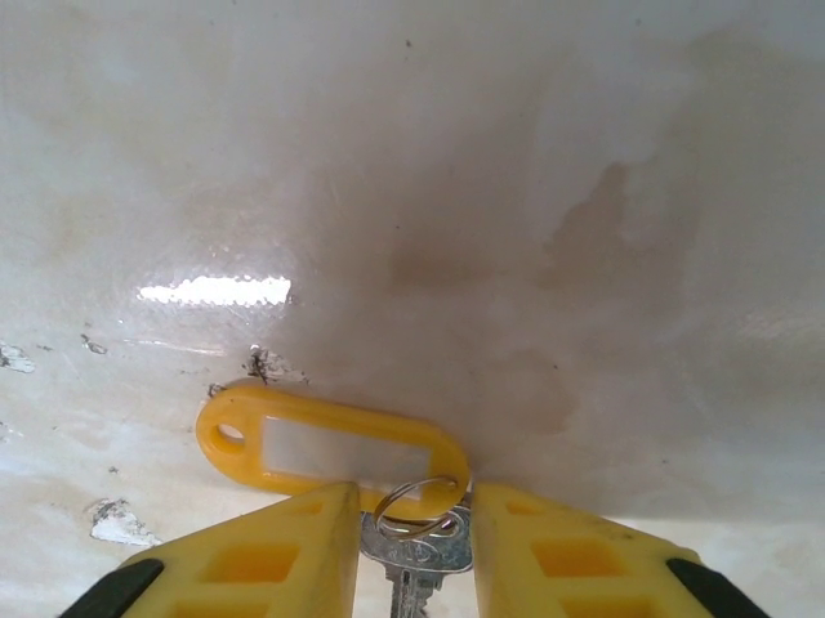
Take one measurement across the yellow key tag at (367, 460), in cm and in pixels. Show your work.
Real size ≈ 5.0 cm
Endpoints: (196, 423), (468, 482)
Apparent size = √((468 − 196)² + (482 − 423)²) = 278 px
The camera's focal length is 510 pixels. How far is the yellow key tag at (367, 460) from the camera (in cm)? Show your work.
Depth = focal length × real size / apparent size = 510 × 5.0 / 278 = 9.2 cm
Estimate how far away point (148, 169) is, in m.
0.071
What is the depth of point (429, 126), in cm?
6.6
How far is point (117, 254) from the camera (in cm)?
7.8
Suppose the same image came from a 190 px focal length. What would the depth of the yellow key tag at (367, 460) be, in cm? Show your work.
Depth = focal length × real size / apparent size = 190 × 5.0 / 278 = 3.4 cm
